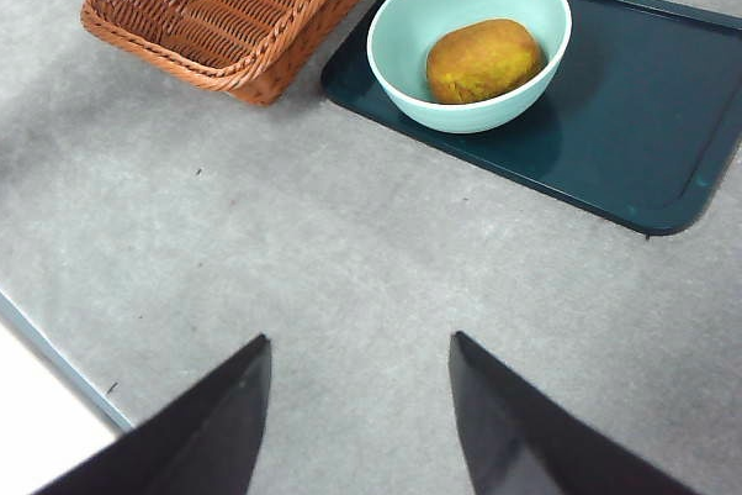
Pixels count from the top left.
Relative to the yellow-brown fruit, the gripper is on the left.
To be horizontally centred in the photo, the woven basket @ column 200, row 11 would need to move right.
The plate @ column 656, row 108 is the target; the vertical direction the woven basket @ column 200, row 11 needs to travel in the image is down.
The plate @ column 656, row 108 lies, in relation to the woven basket @ column 200, row 11, on the right side of it in the image.
